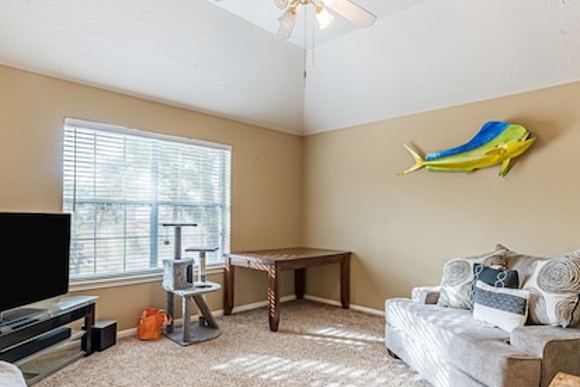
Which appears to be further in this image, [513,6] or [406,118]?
[406,118]

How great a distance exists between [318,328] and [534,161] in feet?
8.33

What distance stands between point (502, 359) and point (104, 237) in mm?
3305

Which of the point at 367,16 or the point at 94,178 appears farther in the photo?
the point at 94,178

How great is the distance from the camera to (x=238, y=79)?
4083 millimetres

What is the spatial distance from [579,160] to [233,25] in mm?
3132

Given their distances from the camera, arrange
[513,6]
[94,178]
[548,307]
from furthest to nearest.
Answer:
[94,178], [513,6], [548,307]

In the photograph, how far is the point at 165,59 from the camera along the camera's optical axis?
351 centimetres

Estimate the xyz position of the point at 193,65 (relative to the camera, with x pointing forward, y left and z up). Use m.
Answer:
(3.69, 0.92, 1.22)

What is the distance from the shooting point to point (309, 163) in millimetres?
5348

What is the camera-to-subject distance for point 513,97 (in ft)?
11.4

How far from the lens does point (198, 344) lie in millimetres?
3392

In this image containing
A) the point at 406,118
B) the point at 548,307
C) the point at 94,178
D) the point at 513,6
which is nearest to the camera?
the point at 548,307

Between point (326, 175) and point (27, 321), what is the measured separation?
3590 millimetres

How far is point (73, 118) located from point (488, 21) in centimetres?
354

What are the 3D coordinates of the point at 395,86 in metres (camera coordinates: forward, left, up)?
(4.04, -1.10, 1.12)

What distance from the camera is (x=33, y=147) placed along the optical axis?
10.3ft

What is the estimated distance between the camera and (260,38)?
375cm

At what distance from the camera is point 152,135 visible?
3.92 metres

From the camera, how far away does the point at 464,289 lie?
2.87 metres

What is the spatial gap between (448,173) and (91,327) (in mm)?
3593

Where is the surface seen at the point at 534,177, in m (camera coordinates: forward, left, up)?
(3.34, -2.14, 0.14)
